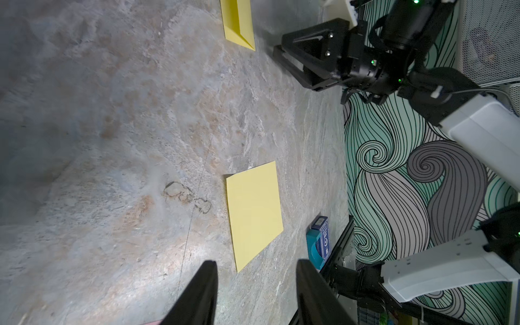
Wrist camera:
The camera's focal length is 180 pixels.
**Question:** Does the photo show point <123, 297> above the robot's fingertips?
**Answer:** Nope

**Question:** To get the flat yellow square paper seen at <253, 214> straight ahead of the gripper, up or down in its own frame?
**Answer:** Down

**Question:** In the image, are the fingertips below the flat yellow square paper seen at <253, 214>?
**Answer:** Yep

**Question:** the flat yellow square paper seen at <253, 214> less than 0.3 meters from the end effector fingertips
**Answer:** Yep

